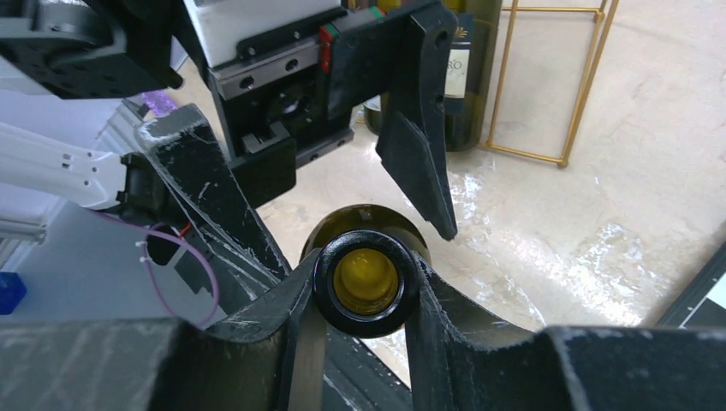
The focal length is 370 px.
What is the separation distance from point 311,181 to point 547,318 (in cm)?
35.1

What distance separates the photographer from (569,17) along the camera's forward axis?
0.466 m

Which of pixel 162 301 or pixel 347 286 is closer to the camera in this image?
pixel 347 286

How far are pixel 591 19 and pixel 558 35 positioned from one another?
0.041m

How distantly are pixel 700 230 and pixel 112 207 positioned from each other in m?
0.668

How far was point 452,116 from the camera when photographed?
411 millimetres

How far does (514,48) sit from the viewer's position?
1.583 ft

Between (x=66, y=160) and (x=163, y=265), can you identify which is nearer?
(x=66, y=160)

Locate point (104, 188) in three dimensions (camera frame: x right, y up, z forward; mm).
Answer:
(-317, 26, 439)

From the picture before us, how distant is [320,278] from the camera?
0.111 metres

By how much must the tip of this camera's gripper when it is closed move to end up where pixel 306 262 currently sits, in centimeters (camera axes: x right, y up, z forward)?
(-2.0, 0.8, -2.1)

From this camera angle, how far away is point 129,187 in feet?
1.524

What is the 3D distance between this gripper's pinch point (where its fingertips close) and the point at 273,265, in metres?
0.045

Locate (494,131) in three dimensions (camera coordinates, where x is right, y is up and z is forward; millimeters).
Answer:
(157, 100, 469)

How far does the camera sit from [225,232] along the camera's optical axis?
15.3 centimetres

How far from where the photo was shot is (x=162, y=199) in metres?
0.507

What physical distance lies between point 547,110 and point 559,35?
0.334ft

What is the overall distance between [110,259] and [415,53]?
0.682m

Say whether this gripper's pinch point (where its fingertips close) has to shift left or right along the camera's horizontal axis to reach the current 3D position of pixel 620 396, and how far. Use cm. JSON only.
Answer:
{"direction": "right", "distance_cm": 2.3}

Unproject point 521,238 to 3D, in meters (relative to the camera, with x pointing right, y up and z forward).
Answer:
(0.177, -0.032, 0.432)

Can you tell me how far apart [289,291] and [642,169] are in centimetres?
44.9

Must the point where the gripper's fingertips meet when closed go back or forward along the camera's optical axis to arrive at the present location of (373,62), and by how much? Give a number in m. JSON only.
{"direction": "forward", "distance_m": 0.023}

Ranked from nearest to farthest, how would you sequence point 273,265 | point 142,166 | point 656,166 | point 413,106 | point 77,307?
point 273,265 < point 413,106 < point 656,166 < point 142,166 < point 77,307

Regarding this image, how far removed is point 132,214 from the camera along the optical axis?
1.576ft

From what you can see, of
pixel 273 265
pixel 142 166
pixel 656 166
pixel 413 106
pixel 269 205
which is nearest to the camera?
pixel 273 265

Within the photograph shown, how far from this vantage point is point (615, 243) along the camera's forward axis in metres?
0.399

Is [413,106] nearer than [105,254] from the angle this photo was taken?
Yes
